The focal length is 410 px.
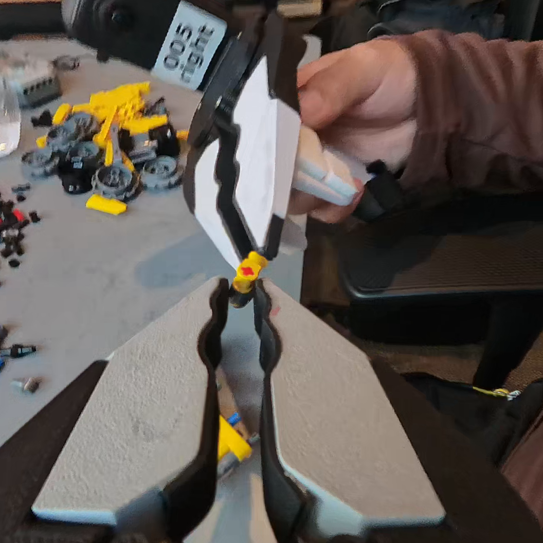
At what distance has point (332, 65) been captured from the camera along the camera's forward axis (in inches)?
9.19

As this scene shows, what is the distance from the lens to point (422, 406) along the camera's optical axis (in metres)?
0.083

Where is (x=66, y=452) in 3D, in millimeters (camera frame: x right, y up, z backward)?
(-37, -32, -67)

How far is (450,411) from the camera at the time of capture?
1.047 feet

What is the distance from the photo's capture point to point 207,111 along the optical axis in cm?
23.9

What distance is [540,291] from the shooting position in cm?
29.6

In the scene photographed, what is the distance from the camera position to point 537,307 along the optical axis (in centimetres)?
38.0

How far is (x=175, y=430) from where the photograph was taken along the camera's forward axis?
74mm

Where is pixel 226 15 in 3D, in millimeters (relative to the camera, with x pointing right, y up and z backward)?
(-27, 138, -246)

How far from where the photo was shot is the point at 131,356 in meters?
0.092

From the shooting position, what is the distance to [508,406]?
0.319 meters

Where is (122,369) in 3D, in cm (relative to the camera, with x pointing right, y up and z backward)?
(-3.4, -2.2, -8.8)
